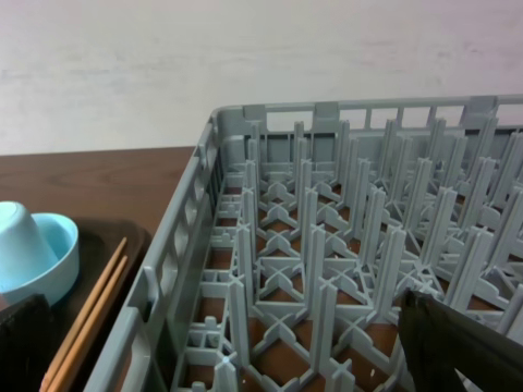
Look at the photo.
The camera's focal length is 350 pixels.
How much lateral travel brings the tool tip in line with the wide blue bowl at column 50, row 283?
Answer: 14.9 centimeters to the left.
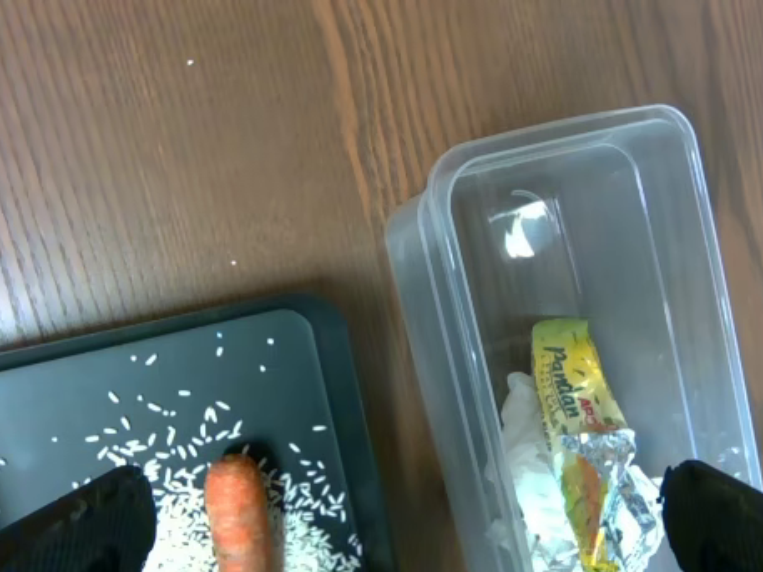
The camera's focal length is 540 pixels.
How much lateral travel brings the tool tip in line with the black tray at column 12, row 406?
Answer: 17.7 centimeters to the left.
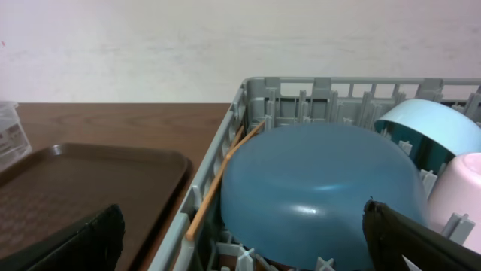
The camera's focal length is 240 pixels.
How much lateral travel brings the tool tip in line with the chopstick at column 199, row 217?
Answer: 3.3 centimeters to the left.
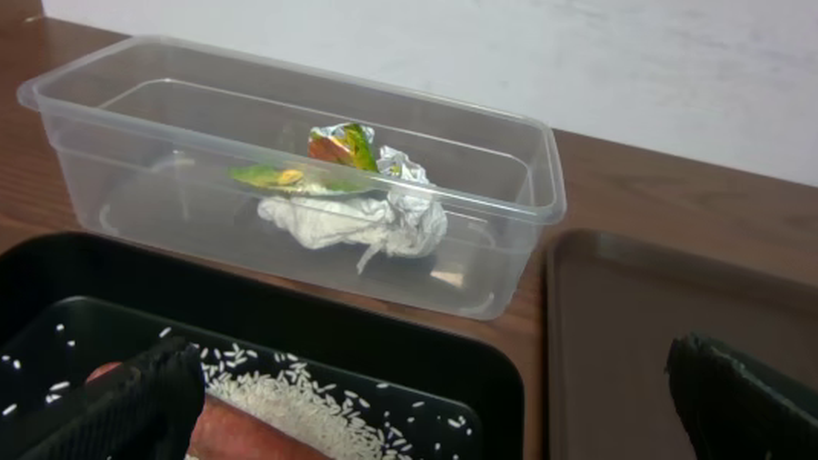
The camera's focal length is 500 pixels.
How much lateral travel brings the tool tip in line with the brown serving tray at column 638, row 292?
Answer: 15.9 centimeters to the right.
